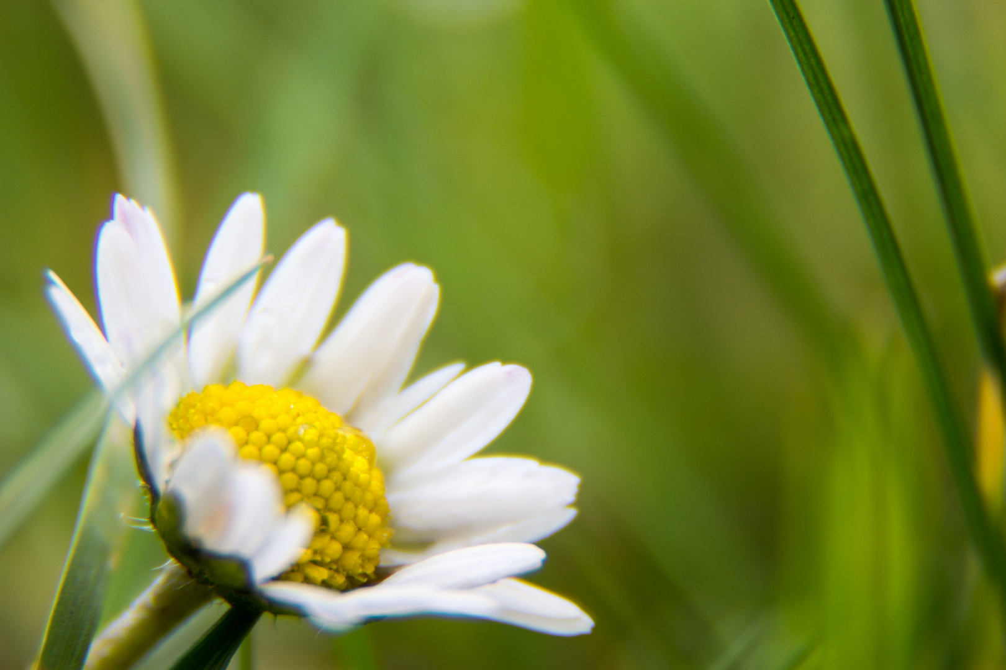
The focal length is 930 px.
Please give distance of the white petal seen at (376, 602) from the flower head seen at (321, 435). (in millimeters) Answer in JSON.
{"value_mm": 7}
What is the distance between the camera and the white petal seen at (376, 602), in millimeters? Answer in JSON.
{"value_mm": 25}
The spot at (354, 330) and the yellow disc floret seen at (305, 472): distance, in millimeters? Answer in JSON.
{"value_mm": 7}
From where this photo was taken, how far away is the yellow disc floret, in millimeters? Answer in JSON.
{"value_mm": 30}
Find out if the spot at (374, 548) is farther than 80 millimeters from the camera
Answer in JSON.
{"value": false}
What depth does the camera see the flower head at, in millimeters? Answer in JSON.
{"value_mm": 31}
Estimate the camera's range to the spot at (118, 354). (in millimeters) Answer in JSON.
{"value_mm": 29}
How much distance separates the camera from the spot at (354, 330), in millimeters? Answer in JSON.
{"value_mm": 35}
